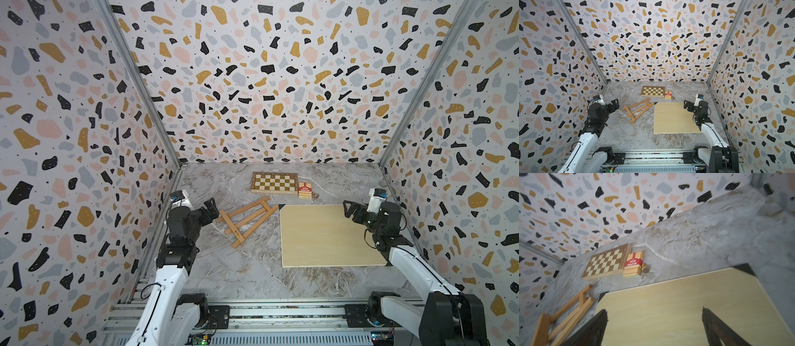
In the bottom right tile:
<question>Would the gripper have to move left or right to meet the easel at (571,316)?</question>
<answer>left</answer>
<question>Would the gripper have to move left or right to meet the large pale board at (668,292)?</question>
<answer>right</answer>
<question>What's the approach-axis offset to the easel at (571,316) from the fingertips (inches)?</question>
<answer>6.7</answer>
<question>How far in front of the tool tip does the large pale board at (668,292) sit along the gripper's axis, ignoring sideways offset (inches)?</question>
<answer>5.3</answer>
